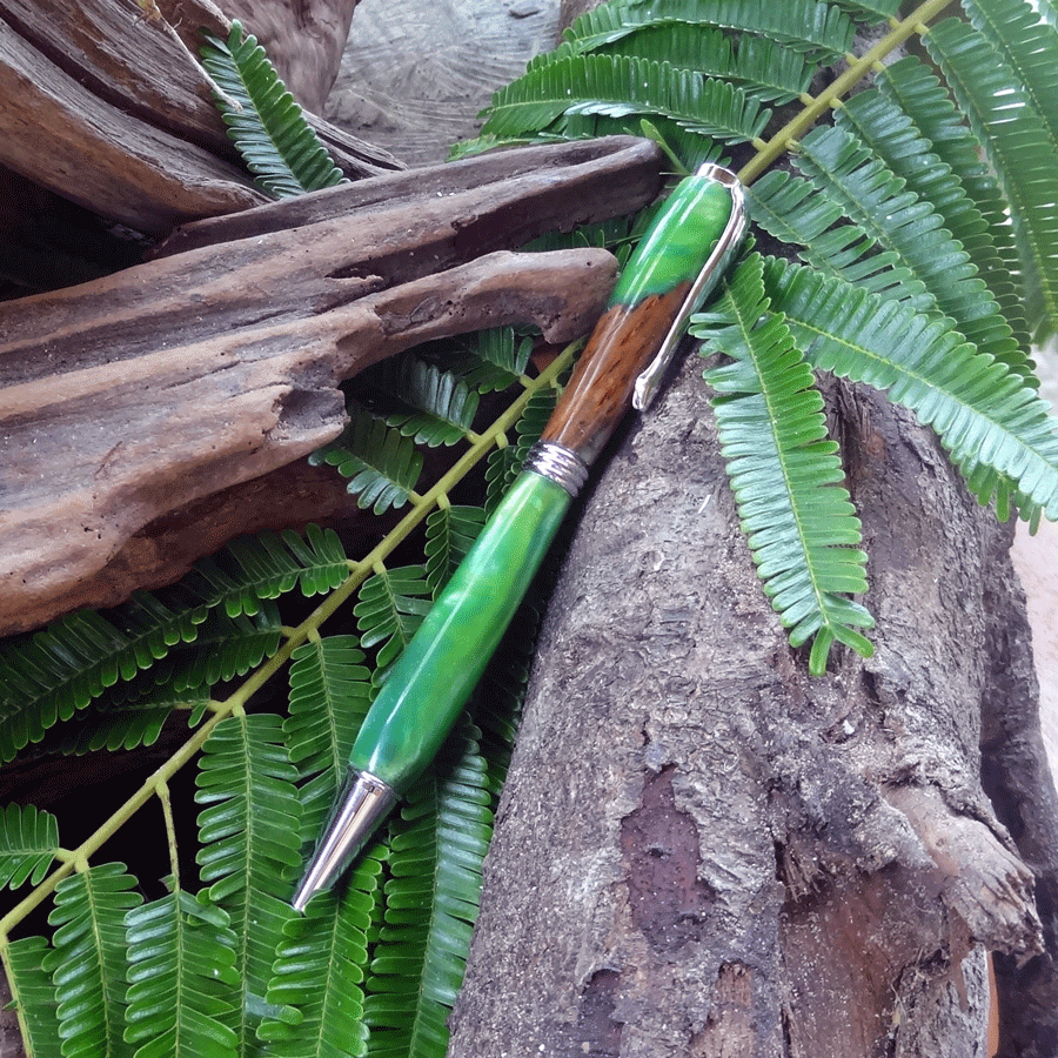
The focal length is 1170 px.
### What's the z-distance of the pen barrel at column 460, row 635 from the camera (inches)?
Around 6.9 inches.

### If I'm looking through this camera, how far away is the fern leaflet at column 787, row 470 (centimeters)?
It's 17.2 centimeters away.

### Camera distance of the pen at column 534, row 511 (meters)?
Looks like 0.183 meters.

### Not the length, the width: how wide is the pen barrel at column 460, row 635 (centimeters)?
1.1 centimeters wide.

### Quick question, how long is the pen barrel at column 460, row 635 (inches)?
Best guess, 2.0 inches.

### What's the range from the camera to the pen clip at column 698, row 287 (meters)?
About 0.193 meters from the camera.

